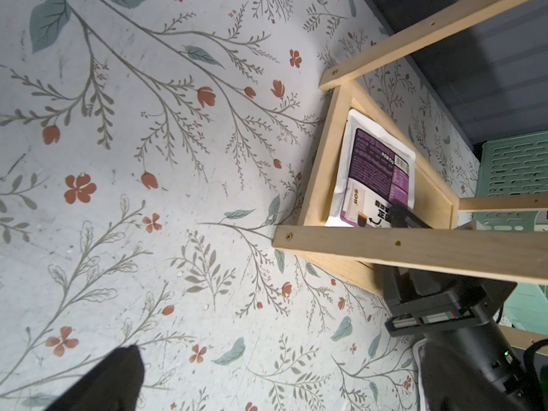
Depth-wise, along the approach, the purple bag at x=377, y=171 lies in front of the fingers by 22 centimeters.
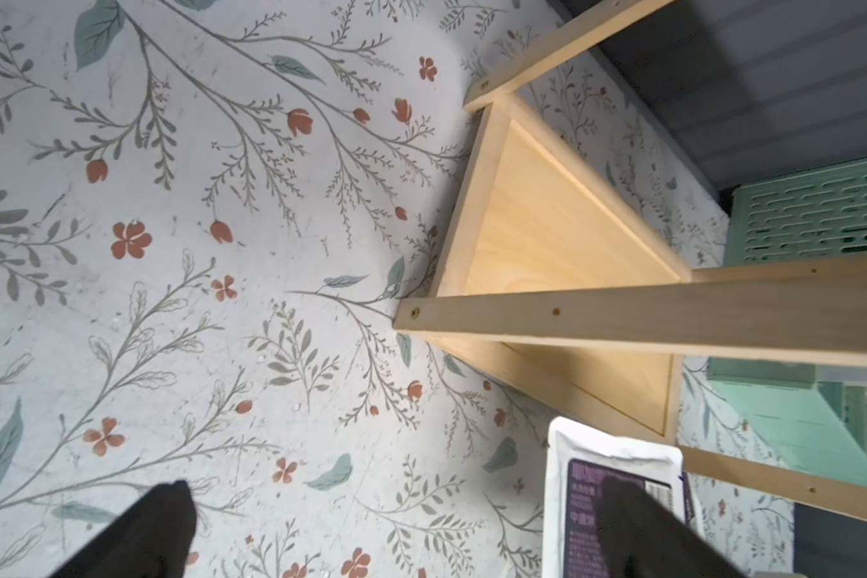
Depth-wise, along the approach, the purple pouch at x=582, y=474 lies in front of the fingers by 9 centimeters.
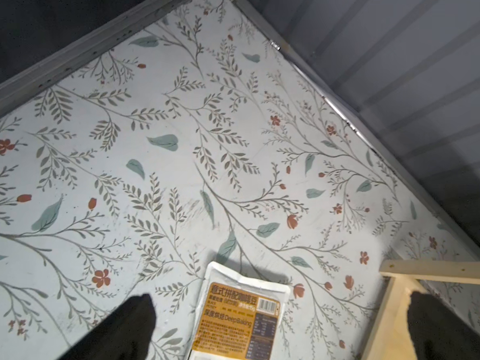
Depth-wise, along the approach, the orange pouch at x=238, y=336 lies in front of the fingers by 10 centimeters.
